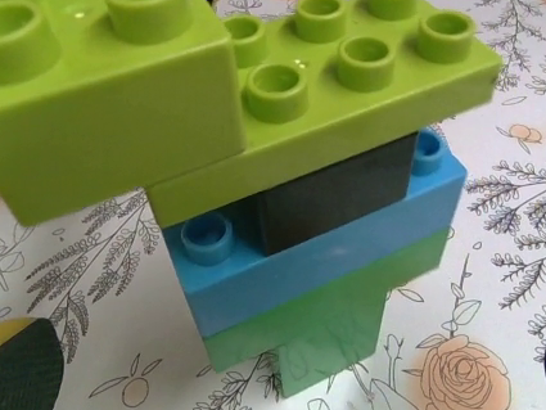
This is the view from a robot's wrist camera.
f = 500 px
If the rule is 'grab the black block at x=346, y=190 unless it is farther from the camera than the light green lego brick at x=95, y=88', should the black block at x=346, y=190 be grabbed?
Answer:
no
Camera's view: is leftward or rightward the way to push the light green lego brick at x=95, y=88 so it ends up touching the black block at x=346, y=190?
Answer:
rightward
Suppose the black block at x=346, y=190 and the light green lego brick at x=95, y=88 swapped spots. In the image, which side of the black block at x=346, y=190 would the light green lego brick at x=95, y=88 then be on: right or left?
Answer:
right
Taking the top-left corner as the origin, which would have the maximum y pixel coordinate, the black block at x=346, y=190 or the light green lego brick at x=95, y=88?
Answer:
the black block
